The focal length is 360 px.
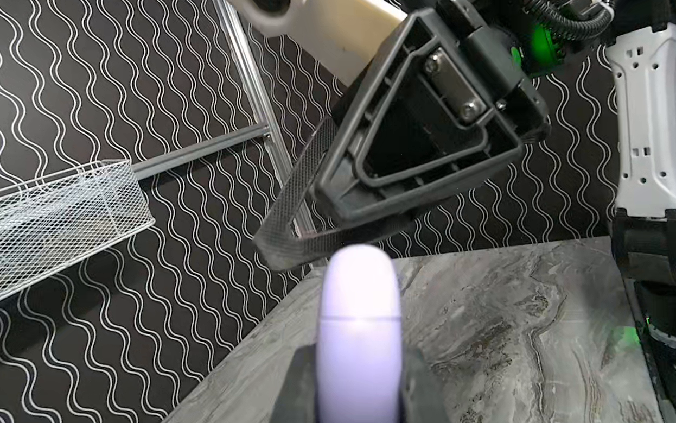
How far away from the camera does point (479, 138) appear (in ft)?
0.430

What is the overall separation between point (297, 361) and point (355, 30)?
12.8 cm

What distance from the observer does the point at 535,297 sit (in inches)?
23.07

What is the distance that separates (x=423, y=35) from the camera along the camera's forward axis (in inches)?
5.18

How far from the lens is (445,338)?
589 millimetres

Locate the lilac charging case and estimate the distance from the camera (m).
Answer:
(360, 353), 0.082 m

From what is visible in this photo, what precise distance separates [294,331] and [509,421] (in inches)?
18.32

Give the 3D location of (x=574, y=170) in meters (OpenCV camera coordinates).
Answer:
(0.463, -0.075, 0.672)

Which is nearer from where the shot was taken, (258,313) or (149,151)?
(149,151)

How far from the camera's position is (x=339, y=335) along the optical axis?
8.4 centimetres

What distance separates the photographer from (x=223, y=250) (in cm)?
88.9

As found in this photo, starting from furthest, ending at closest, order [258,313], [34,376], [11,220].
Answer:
1. [258,313]
2. [34,376]
3. [11,220]

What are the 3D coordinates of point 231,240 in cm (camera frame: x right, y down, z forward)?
(-25.2, 5.9, 91.3)

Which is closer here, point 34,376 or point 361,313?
point 361,313

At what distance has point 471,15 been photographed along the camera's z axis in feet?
0.458

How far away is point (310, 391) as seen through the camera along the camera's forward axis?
3.29 inches

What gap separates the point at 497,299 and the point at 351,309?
607 mm

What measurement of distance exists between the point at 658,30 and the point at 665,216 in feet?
0.598
